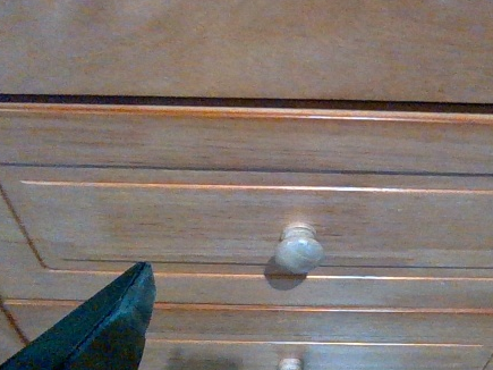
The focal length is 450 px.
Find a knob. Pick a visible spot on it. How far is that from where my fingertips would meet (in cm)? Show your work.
Where the fingertips would meet: at (332, 282), depth ~ 10.2 cm
Knob: at (299, 247), depth ~ 22.7 cm
Ahead = object depth - fingertip depth = 22.7 - 10.2 = 12.5 cm
Right of the fingertips ~ -0.6 cm
Down from the fingertips ~ 0.9 cm
Straight-line distance = sqrt(ahead**2 + right**2 + down**2) = sqrt(12.5**2 + (-0.6)**2 + 0.9**2) = 12.5 cm
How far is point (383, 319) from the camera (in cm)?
29.0
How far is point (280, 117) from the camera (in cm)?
19.1
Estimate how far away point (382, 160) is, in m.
0.206
